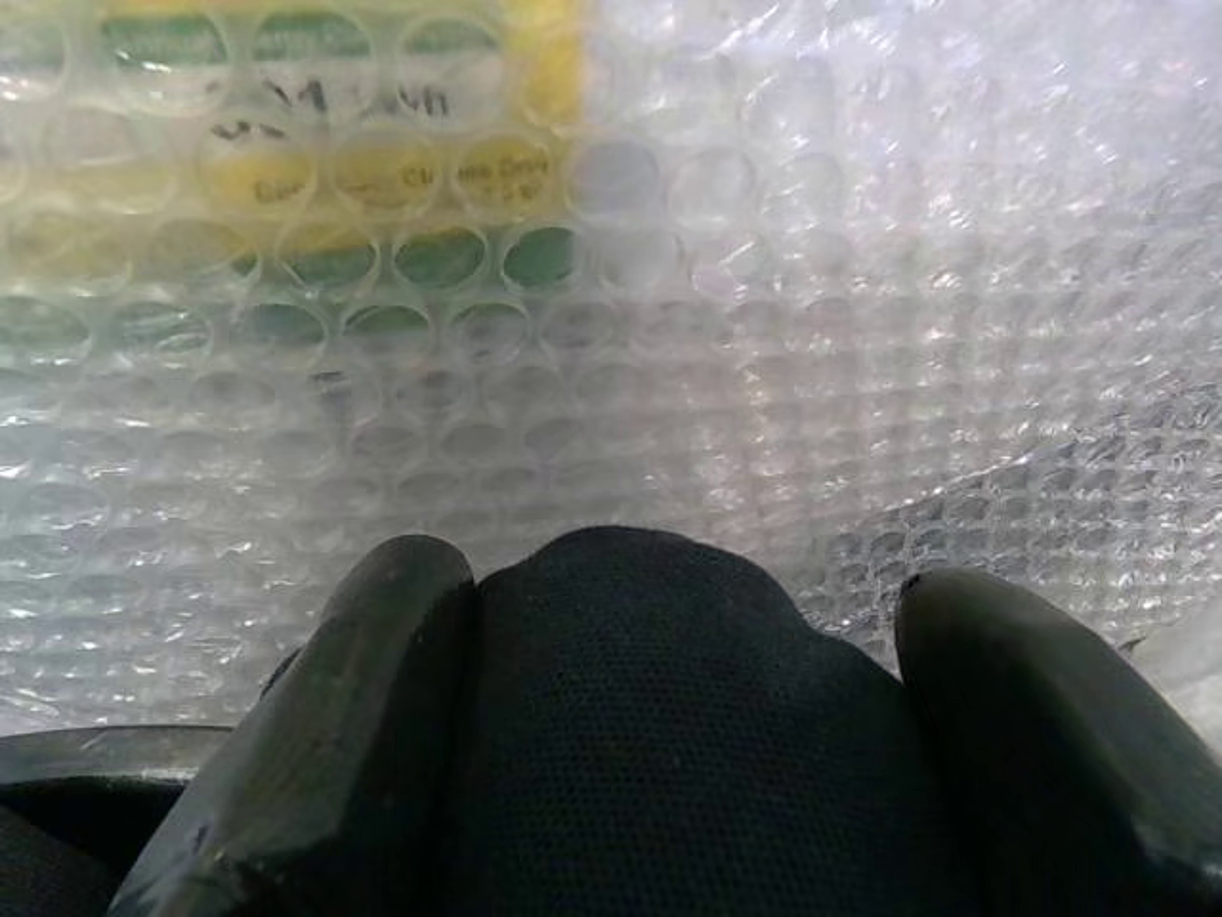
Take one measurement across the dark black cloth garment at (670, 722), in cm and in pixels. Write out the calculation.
Real size ≈ 4.7 cm
Edge pixels: (458, 721), (914, 724)
Apparent size = √((914 − 458)² + (724 − 721)²) = 456 px
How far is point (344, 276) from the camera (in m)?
0.085
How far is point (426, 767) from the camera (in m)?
0.068
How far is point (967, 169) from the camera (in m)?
0.097
